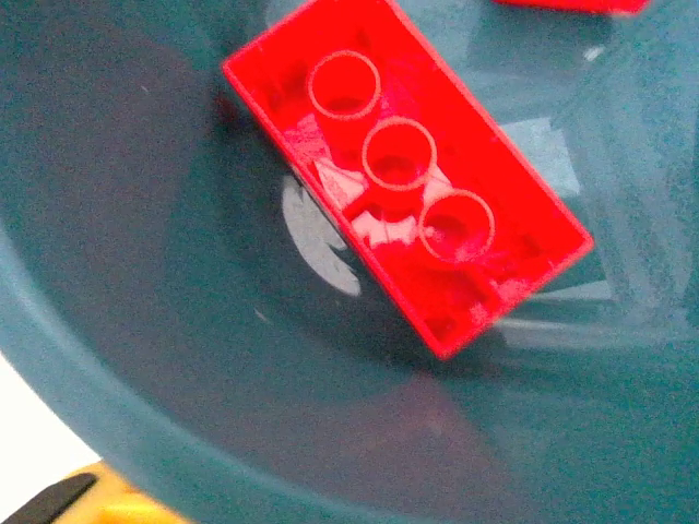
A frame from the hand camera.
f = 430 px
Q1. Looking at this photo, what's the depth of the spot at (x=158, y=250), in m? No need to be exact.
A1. 0.05m or so.

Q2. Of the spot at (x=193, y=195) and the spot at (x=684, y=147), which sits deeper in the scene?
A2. Farther: the spot at (x=684, y=147)

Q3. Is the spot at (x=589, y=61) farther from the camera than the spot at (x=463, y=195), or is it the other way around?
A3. It's the spot at (x=589, y=61).

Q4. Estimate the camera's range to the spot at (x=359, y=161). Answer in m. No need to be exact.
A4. Roughly 0.08m.

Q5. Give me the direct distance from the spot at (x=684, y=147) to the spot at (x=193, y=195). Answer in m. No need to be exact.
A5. 0.10m or so.

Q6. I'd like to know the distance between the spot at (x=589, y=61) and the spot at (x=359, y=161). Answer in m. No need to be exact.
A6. 0.06m

